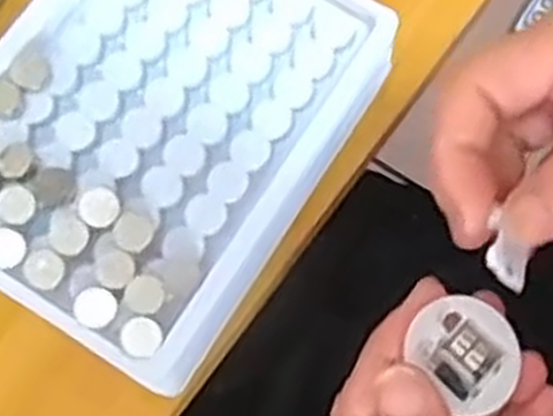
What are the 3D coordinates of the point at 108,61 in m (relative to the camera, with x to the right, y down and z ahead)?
(-0.050, -0.045, 0.303)

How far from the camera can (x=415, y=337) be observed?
0.264m

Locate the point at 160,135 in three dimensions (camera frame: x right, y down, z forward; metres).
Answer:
(-0.034, -0.022, 0.297)

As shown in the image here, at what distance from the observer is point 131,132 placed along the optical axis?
297 millimetres

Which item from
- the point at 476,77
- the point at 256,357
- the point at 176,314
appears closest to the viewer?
the point at 476,77

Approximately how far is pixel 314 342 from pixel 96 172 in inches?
10.28

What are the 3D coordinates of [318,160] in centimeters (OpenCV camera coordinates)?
(1.3, -1.4, 29.8)

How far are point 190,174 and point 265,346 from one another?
24.7cm

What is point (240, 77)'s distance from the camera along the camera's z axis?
300 millimetres

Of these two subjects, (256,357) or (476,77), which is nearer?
(476,77)

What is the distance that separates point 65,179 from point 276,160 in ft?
0.201

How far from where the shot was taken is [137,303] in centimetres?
27.9

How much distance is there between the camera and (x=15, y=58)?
30.0cm

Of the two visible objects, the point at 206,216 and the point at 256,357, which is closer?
the point at 206,216

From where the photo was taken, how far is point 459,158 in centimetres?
25.7

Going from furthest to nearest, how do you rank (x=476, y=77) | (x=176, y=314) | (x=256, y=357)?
1. (x=256, y=357)
2. (x=176, y=314)
3. (x=476, y=77)

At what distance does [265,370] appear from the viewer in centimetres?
52.3

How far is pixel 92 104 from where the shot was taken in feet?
0.984

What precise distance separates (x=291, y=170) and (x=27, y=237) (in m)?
0.077

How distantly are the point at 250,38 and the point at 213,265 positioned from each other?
72mm

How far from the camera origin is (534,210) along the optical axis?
0.829ft

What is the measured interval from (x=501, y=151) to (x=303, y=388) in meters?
0.267
